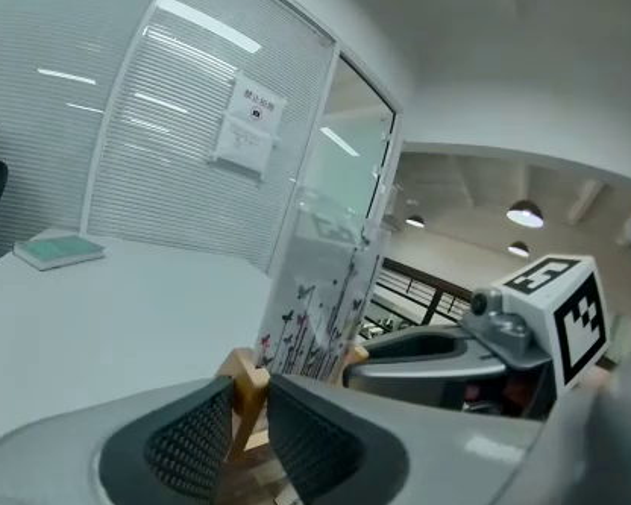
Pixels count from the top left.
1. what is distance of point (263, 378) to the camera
10.3 cm
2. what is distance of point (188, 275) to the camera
72.0 cm
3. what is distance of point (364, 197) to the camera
206.7 cm
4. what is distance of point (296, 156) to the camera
140.7 cm
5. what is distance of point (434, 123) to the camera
201.8 cm
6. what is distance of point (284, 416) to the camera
9.0 cm
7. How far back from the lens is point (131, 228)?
83.7 cm
